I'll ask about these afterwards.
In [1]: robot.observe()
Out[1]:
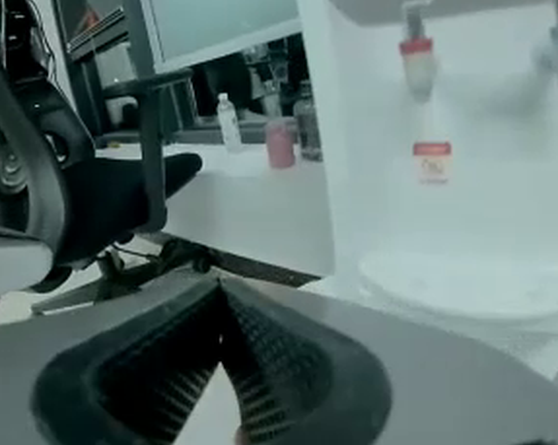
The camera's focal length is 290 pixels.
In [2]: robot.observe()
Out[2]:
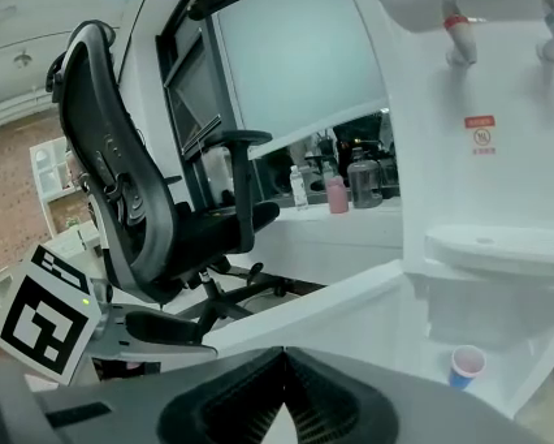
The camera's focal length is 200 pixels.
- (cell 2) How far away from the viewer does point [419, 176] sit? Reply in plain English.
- 184 millimetres.
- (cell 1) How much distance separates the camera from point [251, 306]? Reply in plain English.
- I'd say 99 millimetres.
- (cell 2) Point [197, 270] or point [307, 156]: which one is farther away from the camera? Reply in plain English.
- The farther one is point [307, 156].
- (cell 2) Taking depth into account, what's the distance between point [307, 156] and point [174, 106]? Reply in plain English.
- Approximately 1647 millimetres.
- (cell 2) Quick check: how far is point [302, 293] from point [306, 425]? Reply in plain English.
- Estimated: 847 millimetres.
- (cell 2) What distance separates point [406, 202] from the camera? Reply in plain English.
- The depth is 202 millimetres.
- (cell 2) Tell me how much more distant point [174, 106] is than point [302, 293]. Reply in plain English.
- 955 millimetres farther.
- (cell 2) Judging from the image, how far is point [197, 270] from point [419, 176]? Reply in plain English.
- 494 millimetres or so.
